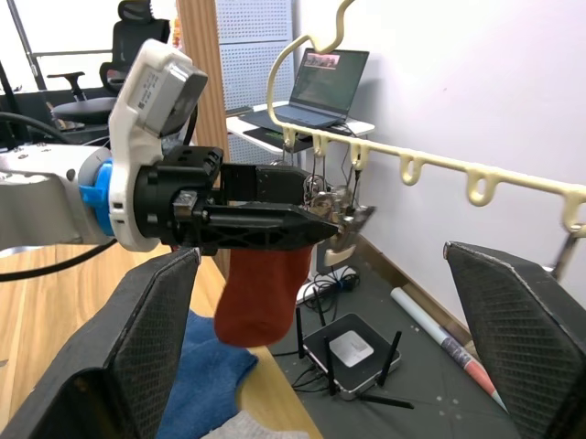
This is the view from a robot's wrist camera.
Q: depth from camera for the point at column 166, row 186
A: ~0.190 m
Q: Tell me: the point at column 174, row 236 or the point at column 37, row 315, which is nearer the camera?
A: the point at column 174, row 236
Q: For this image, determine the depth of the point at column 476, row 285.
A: ~0.090 m
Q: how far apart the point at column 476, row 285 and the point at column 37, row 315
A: ~0.521 m
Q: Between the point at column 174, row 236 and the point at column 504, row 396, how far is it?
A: ~0.167 m
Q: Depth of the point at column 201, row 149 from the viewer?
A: ~0.217 m
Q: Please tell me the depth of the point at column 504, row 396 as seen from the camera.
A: ~0.076 m
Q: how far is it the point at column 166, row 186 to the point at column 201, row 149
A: ~0.038 m
